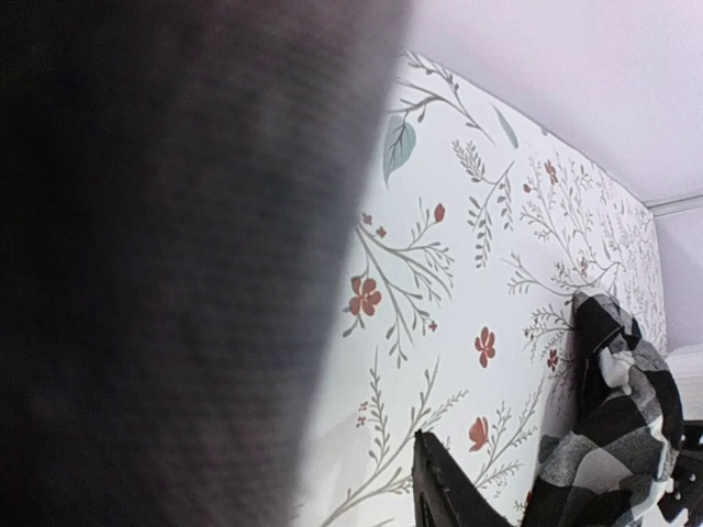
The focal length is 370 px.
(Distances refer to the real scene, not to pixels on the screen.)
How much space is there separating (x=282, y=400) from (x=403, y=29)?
0.165m

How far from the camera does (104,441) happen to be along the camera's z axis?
0.227 feet

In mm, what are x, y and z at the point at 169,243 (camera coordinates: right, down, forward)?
(-45, -4, 88)

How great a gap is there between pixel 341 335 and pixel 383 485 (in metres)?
0.058

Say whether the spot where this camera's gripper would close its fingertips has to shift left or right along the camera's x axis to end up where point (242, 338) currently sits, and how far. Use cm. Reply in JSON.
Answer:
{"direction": "left", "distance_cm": 2.9}

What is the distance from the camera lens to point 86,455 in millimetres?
65

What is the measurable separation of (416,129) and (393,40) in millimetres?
47

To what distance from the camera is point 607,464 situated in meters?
0.145

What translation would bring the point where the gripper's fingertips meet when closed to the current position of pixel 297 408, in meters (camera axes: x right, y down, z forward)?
(-0.015, -0.008, 0.009)

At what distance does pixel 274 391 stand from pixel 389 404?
43 millimetres

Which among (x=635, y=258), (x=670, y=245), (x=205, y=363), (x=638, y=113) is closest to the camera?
(x=205, y=363)

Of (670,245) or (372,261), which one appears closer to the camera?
(372,261)

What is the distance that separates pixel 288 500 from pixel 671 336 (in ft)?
2.340

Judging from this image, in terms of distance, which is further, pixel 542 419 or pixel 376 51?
pixel 542 419

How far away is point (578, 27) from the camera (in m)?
0.147

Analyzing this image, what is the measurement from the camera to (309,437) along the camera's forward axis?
103mm

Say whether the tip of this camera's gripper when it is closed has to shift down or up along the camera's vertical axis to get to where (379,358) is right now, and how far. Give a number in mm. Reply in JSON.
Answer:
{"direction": "up", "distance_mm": 18}

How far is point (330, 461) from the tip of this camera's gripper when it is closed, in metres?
0.018

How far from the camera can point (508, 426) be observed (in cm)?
16.0

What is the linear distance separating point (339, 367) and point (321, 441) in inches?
0.96

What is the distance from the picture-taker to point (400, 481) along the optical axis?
0.119 m

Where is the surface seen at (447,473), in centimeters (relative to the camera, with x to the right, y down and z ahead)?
(2.1, 4.6, 6.9)

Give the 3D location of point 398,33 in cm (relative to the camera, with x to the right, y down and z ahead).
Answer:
(2.4, -10.6, 15.3)

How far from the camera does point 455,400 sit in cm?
14.0

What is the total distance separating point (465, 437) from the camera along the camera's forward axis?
0.141 m

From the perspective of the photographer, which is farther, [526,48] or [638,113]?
[638,113]

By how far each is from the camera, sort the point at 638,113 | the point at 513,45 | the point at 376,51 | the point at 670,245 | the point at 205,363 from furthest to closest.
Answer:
1. the point at 670,245
2. the point at 638,113
3. the point at 513,45
4. the point at 376,51
5. the point at 205,363
